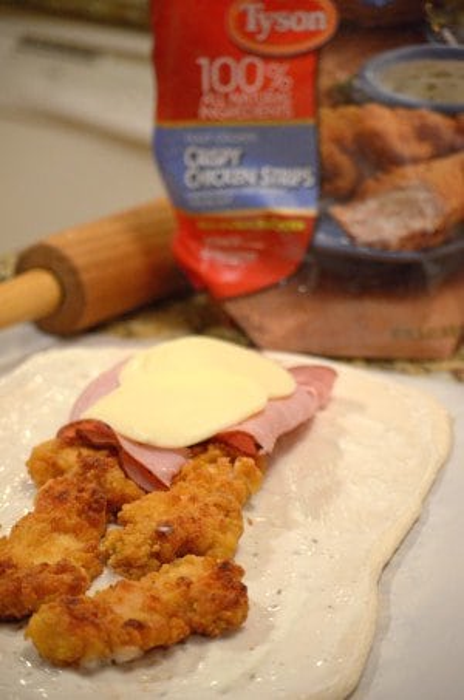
The camera sees the surface at column 426, row 42 at a depth of 94.6 centimetres.
Comparing the fried chicken tender at column 141, row 614 with the folded ham slice at column 238, row 434, the object at greater depth is the folded ham slice.
Checking the surface at column 290, row 493 against the surface at column 305, row 291, the one with less depth is the surface at column 290, row 493.
The provolone cheese slice at column 189, row 391 appears at a camera distance of 84.1 centimetres.
The folded ham slice at column 238, row 434 and the provolone cheese slice at column 189, row 391 are 4.0 centimetres apart.
In the real scene, the fried chicken tender at column 141, row 614 and the surface at column 305, row 291 are separated by 35.7 centimetres, point to point.
The distance between the camera and the surface at column 225, row 45 comes out to 98.8 centimetres.
